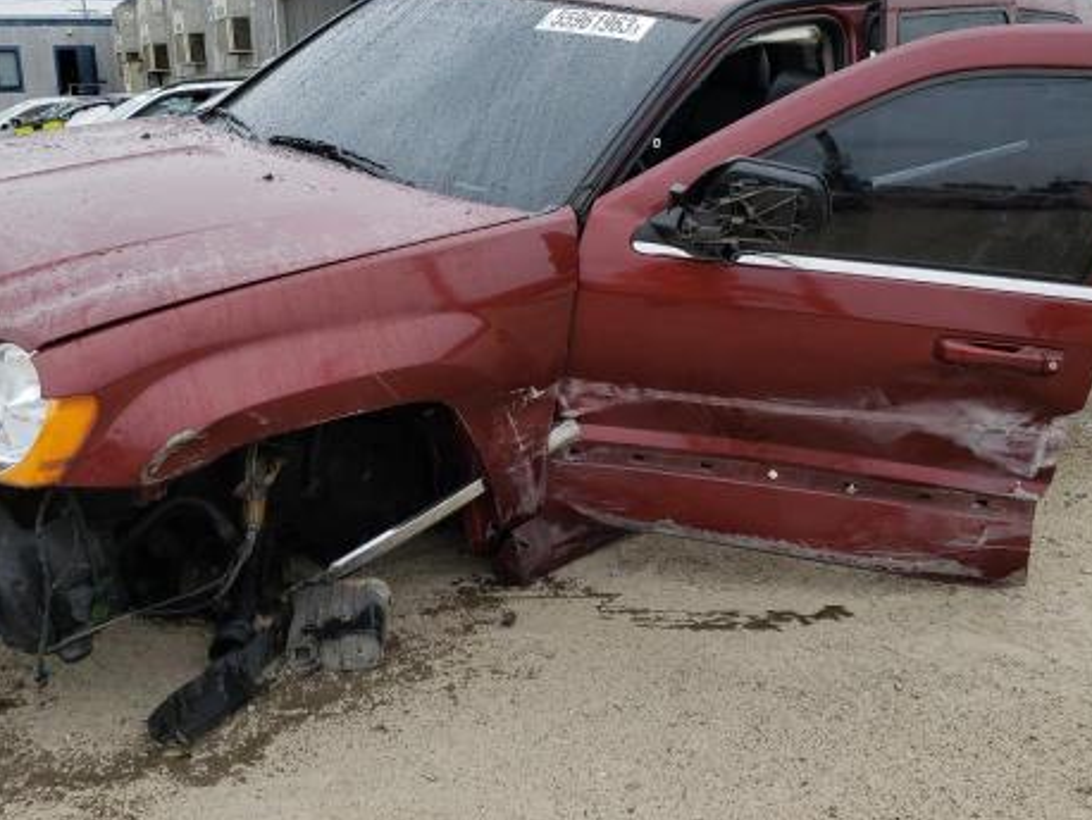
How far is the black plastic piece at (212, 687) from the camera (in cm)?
272.1
